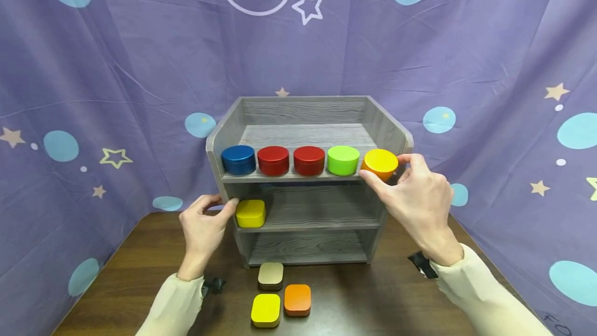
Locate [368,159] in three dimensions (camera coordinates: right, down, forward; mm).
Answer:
(102, -16, 353)

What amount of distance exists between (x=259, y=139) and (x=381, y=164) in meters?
0.27

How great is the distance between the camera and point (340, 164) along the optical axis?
37.0 centimetres

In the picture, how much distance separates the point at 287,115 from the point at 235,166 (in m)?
0.26

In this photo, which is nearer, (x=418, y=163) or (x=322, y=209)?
(x=418, y=163)

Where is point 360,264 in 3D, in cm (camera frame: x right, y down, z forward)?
(14.3, 27.5, 56.8)

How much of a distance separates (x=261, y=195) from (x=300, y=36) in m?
0.42

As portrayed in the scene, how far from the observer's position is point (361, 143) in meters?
0.49

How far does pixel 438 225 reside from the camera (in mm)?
298

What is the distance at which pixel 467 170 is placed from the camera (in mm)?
626

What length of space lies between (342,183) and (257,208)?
243mm

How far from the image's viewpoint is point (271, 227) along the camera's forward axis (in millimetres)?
470

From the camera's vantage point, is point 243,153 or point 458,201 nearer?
point 243,153

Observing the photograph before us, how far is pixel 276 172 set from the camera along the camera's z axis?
1.232 feet

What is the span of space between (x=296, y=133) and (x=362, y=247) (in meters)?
0.38

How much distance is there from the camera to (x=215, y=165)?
13.84 inches

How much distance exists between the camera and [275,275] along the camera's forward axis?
1.620 feet

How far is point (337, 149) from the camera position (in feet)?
1.25

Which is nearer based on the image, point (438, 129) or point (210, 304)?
point (210, 304)

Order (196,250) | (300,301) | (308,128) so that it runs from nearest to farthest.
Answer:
(196,250)
(300,301)
(308,128)

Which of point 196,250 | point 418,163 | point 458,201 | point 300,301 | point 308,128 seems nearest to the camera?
point 418,163

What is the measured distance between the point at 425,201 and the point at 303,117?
37.8 centimetres

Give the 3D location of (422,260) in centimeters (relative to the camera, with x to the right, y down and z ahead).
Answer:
(18.5, 16.1, 35.1)
